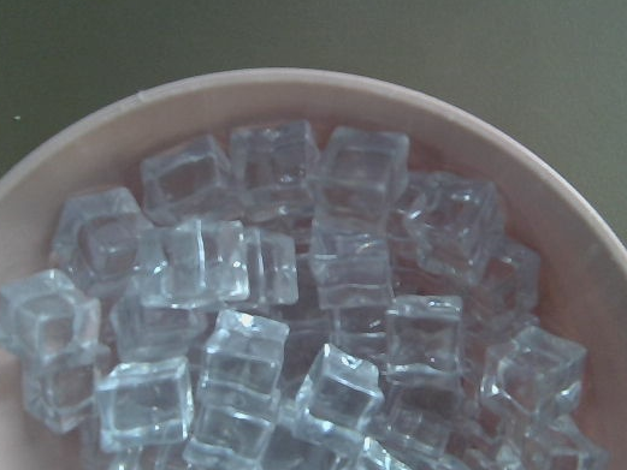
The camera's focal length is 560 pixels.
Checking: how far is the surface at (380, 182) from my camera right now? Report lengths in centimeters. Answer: The surface at (380, 182) sits about 15.2 cm away.
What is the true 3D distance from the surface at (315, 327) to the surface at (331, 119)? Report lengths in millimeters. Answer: Close to 65 mm.
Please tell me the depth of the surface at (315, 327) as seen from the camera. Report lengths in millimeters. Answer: The surface at (315, 327) sits about 174 mm away.
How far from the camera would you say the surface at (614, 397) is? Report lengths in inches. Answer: 5.9 in, roughly.
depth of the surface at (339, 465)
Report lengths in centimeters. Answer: 17.3 cm from the camera.
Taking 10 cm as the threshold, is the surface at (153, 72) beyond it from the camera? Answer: Yes.
